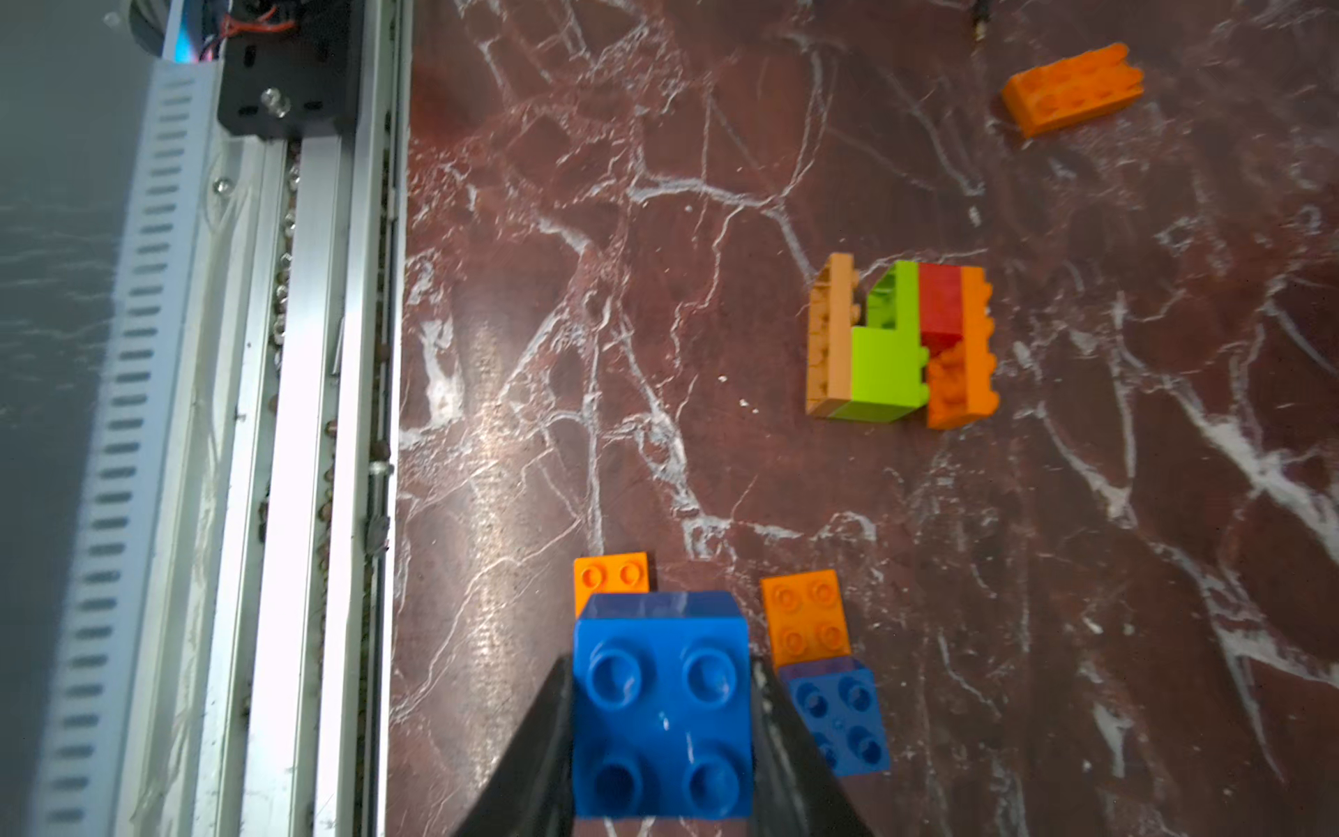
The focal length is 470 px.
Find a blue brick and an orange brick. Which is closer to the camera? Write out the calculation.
Blue brick: pixel (662, 742), depth ≈ 8.1 cm
Orange brick: pixel (802, 600), depth ≈ 20.1 cm
Comparison: 8.1 < 20.1
Closer: blue brick
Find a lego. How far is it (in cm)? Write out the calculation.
Position in the image: (1067, 91)
Opposite edges: (1064, 59), (1083, 119)
Size in the image = sqrt((1083 - 1064)^2 + (119 - 59)^2) = 63 px
Actual size ≈ 3.3 cm
Distance from the camera = focal length * actual size / size in the image = 470 * 3.3 / 63 = 24.6 cm
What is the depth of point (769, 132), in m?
0.265
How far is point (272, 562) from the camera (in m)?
0.216
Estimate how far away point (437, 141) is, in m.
0.266
